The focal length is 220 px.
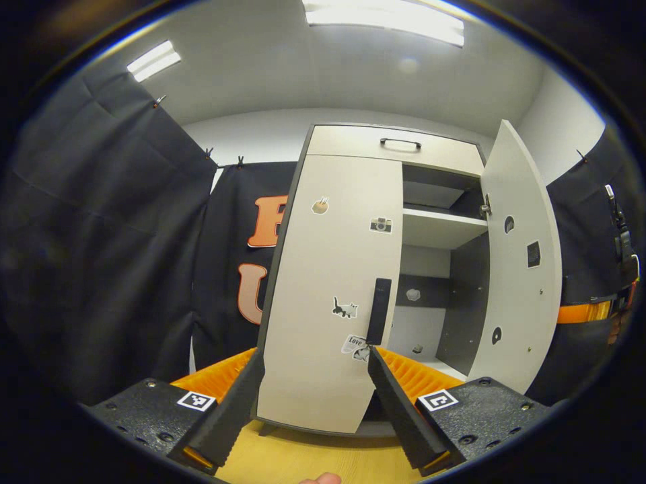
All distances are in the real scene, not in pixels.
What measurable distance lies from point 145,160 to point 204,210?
538 mm

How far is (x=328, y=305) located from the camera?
0.430m

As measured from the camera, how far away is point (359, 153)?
21.44 inches

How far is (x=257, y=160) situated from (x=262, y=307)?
39.65 inches

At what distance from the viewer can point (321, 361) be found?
0.397m

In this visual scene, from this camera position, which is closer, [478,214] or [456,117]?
[478,214]

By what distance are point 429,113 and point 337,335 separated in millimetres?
2366

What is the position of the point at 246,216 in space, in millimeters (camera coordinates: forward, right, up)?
(1107, -413, 157)

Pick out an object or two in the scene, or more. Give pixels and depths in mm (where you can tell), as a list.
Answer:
- cabinet (361,269): 444 mm
- ceiling lights (384,13)

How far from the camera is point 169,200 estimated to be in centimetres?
80.3

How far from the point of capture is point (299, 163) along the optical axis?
0.555m

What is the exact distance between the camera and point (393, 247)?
0.450m

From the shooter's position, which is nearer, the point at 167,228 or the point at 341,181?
the point at 341,181

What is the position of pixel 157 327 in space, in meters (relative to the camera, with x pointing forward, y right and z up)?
(0.703, -0.768, -0.444)

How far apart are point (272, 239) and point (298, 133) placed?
1436mm

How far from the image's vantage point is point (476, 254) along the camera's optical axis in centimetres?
51.7

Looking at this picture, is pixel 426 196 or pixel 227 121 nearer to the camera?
pixel 426 196

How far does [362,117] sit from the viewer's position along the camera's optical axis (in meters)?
1.807
